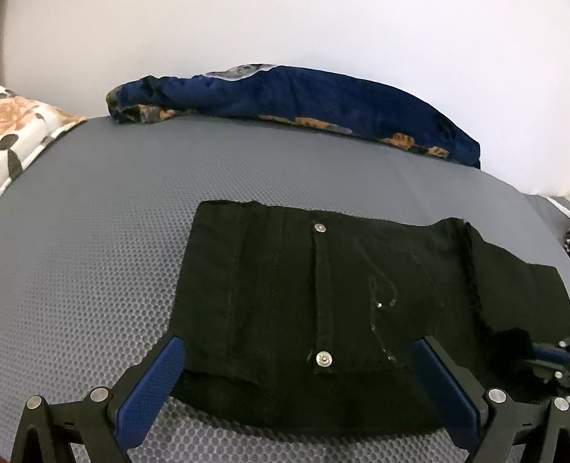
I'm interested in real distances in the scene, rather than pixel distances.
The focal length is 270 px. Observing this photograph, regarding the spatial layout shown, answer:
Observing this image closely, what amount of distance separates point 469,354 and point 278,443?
0.170 m

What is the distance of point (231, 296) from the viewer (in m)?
0.165

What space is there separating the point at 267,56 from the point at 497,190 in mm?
602

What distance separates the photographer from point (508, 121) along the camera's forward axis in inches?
20.24

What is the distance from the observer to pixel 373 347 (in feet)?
0.543

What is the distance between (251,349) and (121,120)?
1.719 ft

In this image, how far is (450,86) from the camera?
0.490 meters

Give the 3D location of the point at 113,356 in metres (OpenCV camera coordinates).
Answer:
(-0.119, 0.081, 0.144)

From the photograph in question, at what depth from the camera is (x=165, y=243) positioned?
23.1cm

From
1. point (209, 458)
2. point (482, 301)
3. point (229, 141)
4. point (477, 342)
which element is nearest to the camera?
point (209, 458)

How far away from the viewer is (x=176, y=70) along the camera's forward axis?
0.488 m

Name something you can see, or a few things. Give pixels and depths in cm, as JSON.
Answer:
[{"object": "dark blue flowered blanket", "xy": [296, 105], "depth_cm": 45.3}]

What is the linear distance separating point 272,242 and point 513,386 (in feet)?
0.826

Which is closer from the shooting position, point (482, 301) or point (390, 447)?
point (390, 447)

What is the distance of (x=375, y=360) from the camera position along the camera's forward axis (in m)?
0.159

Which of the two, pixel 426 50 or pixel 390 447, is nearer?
pixel 390 447

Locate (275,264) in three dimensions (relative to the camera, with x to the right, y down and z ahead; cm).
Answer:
(-0.7, 2.4, 19.2)

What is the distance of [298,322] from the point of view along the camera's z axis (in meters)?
0.165
